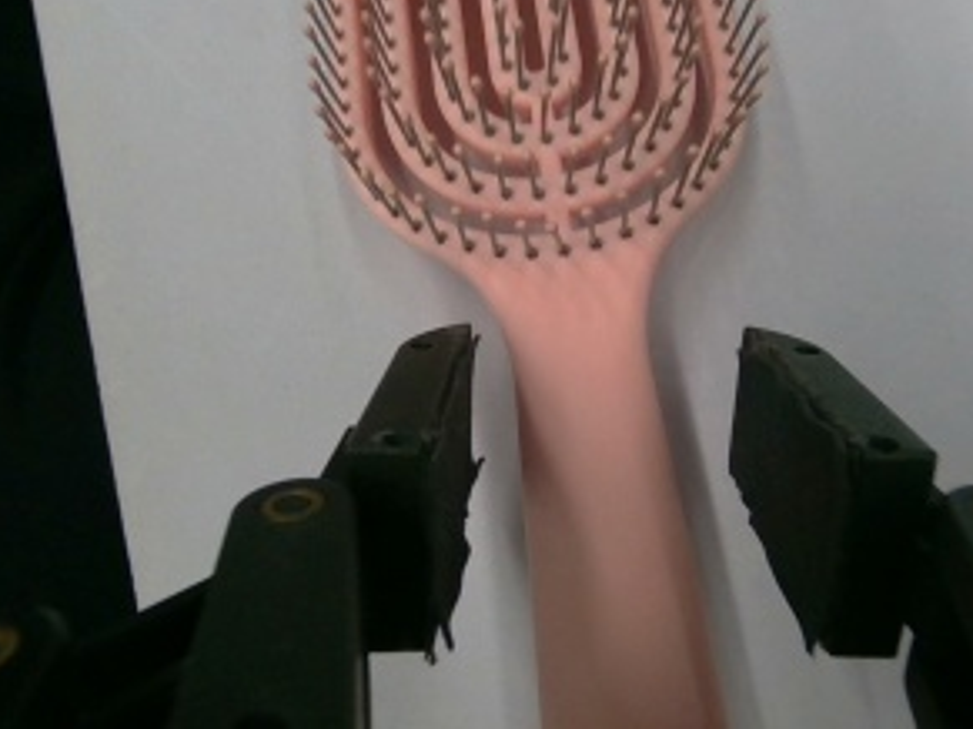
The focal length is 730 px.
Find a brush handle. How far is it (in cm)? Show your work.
Location: (620, 616)
Opposite edges: (528, 523), (680, 501)
Size in the image = sqrt((680 - 528)^2 + (523 - 501)^2) = 154 px
Actual size ≈ 1.9 cm
Distance = focal length * actual size / size in the image = 730 * 1.9 / 154 = 9.0 cm
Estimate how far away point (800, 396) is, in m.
0.079
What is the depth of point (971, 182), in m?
0.128
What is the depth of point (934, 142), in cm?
12.9
